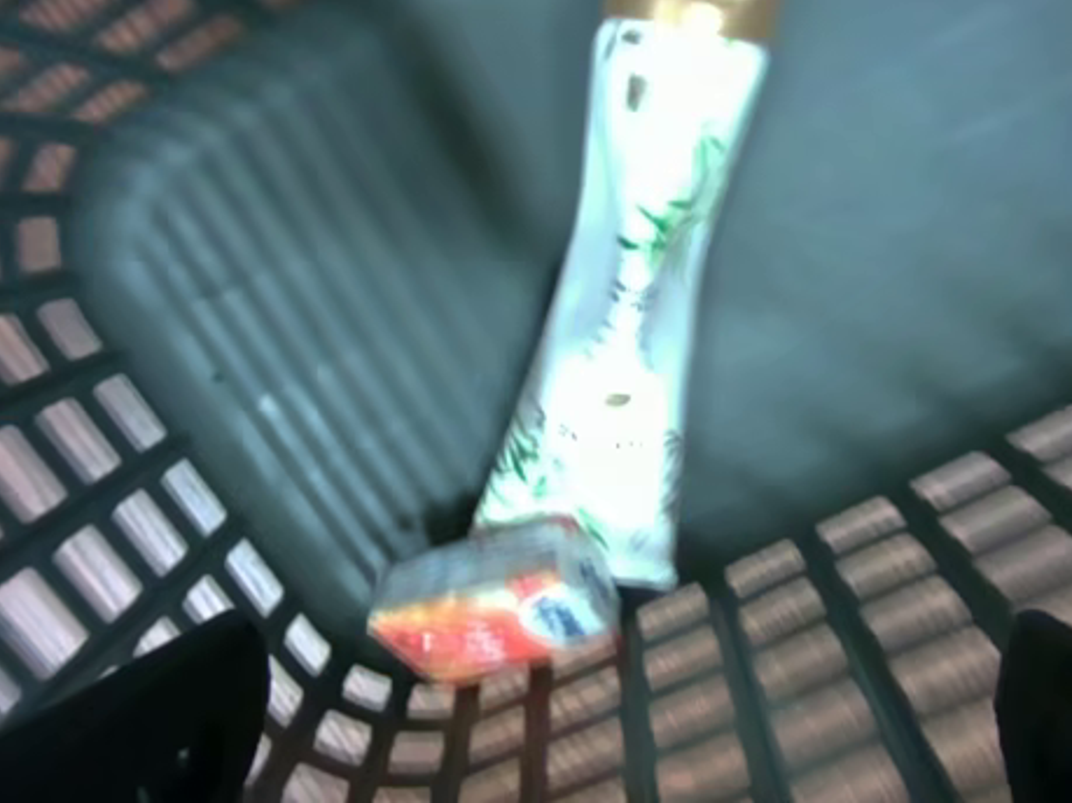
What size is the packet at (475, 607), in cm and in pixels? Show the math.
True size ≈ 8.5 cm
Edge pixels: (372, 634), (608, 574)
Apparent size = sqrt((608 - 372)^2 + (634 - 574)^2) = 244 px
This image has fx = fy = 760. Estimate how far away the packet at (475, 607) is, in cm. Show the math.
Depth = focal length * true size / apparent size = 760 * 8.5 / 244 = 26.5 cm
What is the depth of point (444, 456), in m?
0.287
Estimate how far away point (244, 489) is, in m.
0.281
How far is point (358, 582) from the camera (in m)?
0.297
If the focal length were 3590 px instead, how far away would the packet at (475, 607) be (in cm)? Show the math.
Depth = focal length * true size / apparent size = 3590 * 8.5 / 244 = 125.1 cm
